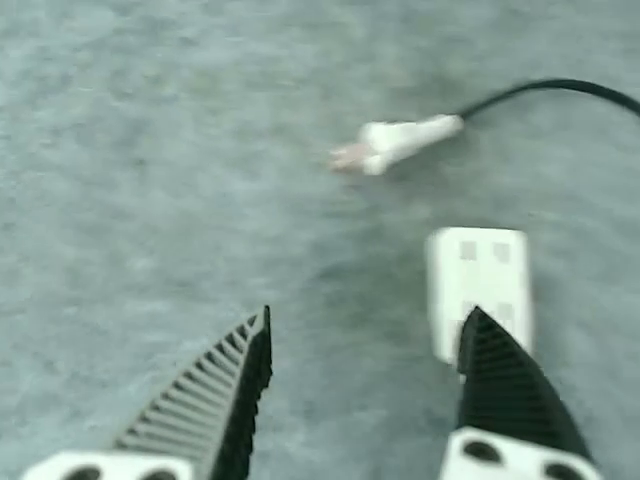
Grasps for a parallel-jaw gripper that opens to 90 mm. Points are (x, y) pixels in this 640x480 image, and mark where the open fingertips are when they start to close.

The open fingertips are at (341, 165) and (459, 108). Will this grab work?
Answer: No

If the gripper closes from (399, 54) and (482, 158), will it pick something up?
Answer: No

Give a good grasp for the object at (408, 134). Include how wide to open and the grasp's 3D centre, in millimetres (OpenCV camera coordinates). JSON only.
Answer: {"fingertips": [[399, 102], [424, 180]], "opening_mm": 33, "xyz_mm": [38, -40, 183]}

